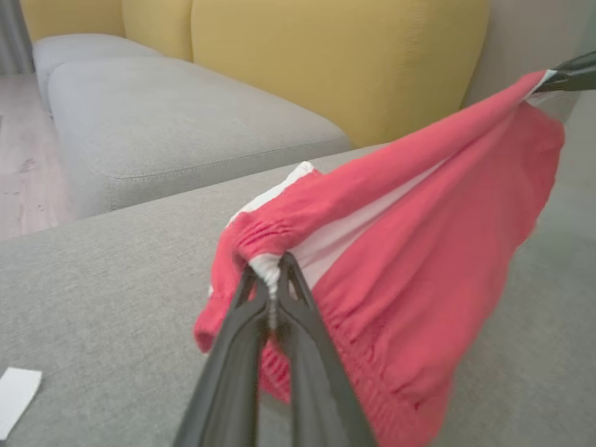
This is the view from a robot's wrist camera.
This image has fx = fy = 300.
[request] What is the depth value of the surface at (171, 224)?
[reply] 27.9 cm
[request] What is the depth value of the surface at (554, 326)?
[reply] 23.2 cm
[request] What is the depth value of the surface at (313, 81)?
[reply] 83.0 cm
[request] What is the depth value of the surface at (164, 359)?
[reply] 16.4 cm
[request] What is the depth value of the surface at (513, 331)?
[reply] 22.0 cm
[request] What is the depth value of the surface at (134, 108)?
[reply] 61.2 cm
